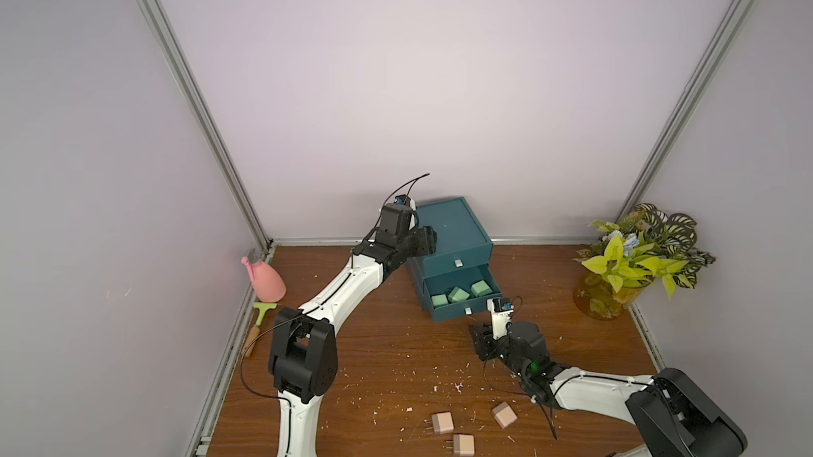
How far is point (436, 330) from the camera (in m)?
1.020
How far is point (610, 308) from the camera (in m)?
1.024
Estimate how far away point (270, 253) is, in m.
1.250
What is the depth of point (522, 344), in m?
0.694
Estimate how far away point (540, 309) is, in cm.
105.5
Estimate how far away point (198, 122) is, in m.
0.912
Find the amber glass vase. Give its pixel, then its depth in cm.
(612, 286), 80.2 cm
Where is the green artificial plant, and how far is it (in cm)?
(648, 243), 87.1 cm
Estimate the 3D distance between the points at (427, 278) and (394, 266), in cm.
23.1
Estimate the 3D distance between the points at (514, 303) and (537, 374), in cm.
15.4
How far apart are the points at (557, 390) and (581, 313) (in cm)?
50.4
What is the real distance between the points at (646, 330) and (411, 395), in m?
0.724
